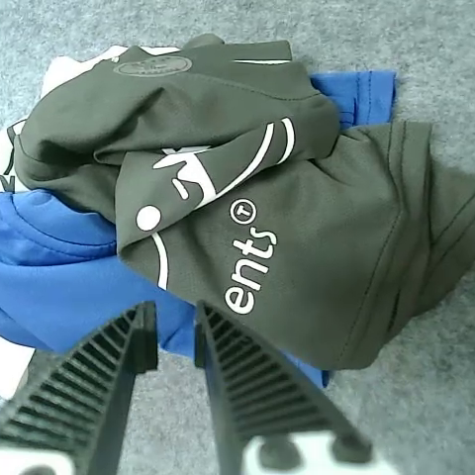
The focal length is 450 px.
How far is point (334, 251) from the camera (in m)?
0.204
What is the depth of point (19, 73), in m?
0.356
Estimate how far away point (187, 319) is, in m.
0.220
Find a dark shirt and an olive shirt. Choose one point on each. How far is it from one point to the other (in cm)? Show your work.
Dark shirt: at (281, 217), depth ≈ 20.9 cm
Olive shirt: at (302, 246), depth ≈ 20.5 cm
Gap across the image ≈ 1.6 cm
Depth gap = 20.9 - 20.5 = 0.4 cm
Straight-line distance = √(gap across the image² + depth gap²) = √(1.6² + 0.4²) = 1.6 cm
